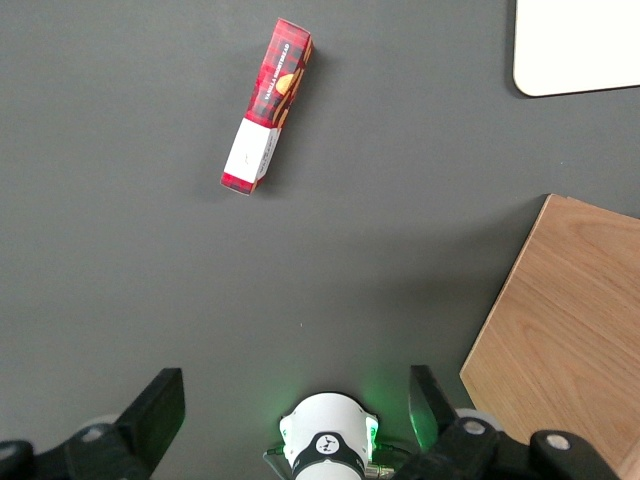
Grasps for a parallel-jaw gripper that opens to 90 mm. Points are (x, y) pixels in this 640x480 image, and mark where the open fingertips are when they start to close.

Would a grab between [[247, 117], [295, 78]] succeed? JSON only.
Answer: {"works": false, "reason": "too_narrow"}

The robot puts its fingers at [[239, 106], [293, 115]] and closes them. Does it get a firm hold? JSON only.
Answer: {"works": true}

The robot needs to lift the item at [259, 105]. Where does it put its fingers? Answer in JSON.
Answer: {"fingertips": [[244, 102], [286, 121]]}

